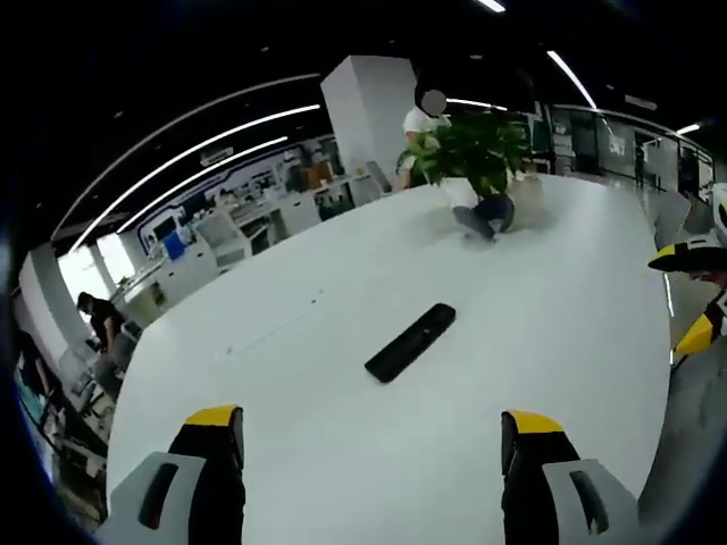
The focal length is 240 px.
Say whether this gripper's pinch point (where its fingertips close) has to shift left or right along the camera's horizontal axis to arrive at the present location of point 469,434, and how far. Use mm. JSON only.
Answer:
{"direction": "right", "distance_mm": 96}

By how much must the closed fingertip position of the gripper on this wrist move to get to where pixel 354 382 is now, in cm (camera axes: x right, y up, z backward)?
(-2.4, -6.6, -16.7)

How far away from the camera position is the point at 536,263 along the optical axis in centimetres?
38.9

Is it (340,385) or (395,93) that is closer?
(340,385)

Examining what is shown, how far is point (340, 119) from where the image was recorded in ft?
8.75

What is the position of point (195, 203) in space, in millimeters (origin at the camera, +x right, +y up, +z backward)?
(-3840, 1859, -3799)

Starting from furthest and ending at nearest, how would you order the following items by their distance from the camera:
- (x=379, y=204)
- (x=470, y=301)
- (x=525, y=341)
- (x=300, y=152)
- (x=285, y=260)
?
(x=300, y=152) > (x=379, y=204) > (x=285, y=260) > (x=470, y=301) > (x=525, y=341)

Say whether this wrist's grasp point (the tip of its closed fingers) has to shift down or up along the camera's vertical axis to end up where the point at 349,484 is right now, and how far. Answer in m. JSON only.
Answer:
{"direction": "down", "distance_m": 0.140}

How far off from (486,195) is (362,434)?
1.965 feet

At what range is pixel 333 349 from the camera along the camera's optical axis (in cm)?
35.1

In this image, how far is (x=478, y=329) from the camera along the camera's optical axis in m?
0.31

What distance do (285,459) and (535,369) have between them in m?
0.31

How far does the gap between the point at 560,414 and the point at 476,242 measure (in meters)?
0.42

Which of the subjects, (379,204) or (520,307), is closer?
(520,307)

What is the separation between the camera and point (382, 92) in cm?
218.3

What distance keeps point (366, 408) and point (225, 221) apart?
182.1cm

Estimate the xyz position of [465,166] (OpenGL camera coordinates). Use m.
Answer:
(0.225, 0.315, -0.518)

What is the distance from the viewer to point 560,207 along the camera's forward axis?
1.944 ft

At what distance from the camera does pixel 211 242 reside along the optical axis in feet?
5.41

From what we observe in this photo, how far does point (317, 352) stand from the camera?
1.157ft

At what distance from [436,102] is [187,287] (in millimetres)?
2625

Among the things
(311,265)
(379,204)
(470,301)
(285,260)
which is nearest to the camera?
(470,301)

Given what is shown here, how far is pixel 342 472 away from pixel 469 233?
566 millimetres

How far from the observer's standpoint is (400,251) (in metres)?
0.57

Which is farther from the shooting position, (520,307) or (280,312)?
(280,312)

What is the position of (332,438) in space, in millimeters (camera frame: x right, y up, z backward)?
(-49, -165, -228)

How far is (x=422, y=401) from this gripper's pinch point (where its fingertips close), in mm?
151
